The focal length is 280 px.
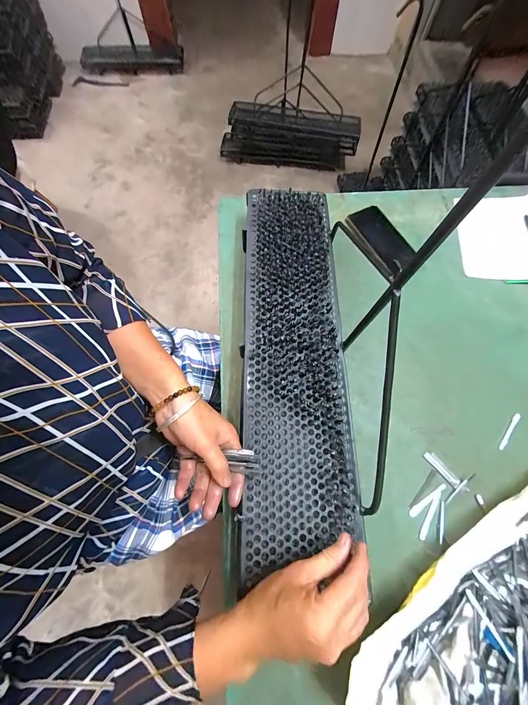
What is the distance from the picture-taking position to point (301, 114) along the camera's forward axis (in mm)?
1439

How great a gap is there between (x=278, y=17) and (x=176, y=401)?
227.2cm

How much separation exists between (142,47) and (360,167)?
182.1 centimetres

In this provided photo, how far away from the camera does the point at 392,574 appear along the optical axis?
35.7 cm

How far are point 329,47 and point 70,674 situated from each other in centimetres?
296.2

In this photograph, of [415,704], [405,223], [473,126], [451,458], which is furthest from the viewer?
[473,126]

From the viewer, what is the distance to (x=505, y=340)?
48.2 centimetres

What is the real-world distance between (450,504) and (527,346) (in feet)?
1.018

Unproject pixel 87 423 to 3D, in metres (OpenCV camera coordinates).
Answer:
(-0.158, 0.064, 0.249)

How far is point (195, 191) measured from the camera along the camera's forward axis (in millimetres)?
1452

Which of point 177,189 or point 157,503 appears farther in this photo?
point 177,189

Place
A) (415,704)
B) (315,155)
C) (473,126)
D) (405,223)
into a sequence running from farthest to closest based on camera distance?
(315,155) → (473,126) → (405,223) → (415,704)

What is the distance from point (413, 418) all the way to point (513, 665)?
11.12 inches

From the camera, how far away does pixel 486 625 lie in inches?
12.99

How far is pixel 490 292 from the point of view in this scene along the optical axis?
1.706 feet

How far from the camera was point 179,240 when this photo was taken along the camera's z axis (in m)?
1.344

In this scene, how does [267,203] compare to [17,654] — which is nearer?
[17,654]

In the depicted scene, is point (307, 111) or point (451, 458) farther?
point (307, 111)

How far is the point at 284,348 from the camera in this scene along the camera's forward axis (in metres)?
0.404

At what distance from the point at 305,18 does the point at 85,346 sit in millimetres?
2449

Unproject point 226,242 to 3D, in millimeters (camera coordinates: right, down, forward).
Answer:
(-75, -218, 550)

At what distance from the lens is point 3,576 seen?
198mm

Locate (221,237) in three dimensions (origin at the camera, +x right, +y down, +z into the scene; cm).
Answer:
(-8.5, -22.9, 55.3)
